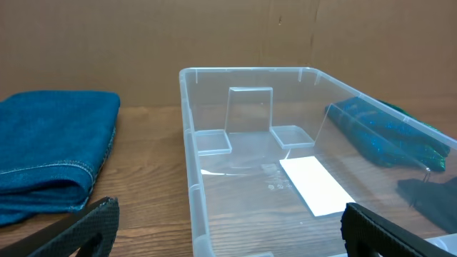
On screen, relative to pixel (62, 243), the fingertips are higher.
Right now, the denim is 0.408 m from the gripper tips.
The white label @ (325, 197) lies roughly 0.291 m from the fingertips.
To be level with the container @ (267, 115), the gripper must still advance 0.379 m.
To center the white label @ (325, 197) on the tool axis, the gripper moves 0.142 m right and 0.168 m down.
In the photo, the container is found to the right of the gripper.
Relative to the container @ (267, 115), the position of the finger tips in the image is lower.
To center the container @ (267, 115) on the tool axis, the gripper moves 0.078 m right and 0.116 m down.
